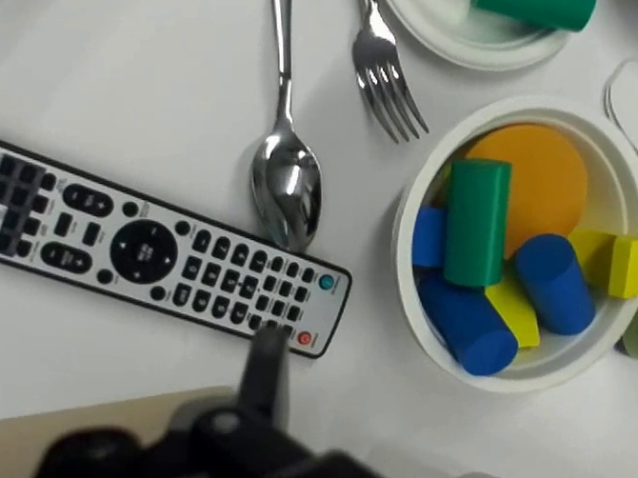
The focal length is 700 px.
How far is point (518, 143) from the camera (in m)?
0.356
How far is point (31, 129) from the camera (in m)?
0.323
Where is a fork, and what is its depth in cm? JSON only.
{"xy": [379, 52], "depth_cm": 36.7}
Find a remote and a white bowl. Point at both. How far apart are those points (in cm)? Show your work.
Remote: pixel (124, 239), depth ≈ 32.5 cm
White bowl: pixel (628, 187), depth ≈ 37.6 cm
Offset across the image ≈ 25.7 cm
Depth offset = 37.6 − 32.5 = 5.1 cm
Total distance = √(offset across the image² + depth offset²) = √(25.7² + 5.1²) = 26.2 cm
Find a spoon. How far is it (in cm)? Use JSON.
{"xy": [289, 178], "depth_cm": 34.3}
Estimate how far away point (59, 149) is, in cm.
32.8
